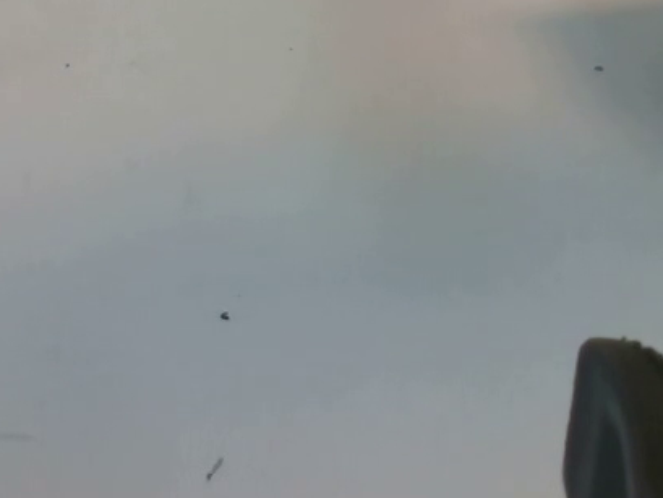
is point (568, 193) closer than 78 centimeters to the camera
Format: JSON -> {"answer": true}
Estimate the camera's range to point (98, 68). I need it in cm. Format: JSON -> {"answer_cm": 44.5}
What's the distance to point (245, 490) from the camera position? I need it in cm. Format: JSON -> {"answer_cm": 28.4}
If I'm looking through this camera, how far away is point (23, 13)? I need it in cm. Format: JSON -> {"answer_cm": 48.8}
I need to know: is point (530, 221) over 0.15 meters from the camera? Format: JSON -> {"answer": true}
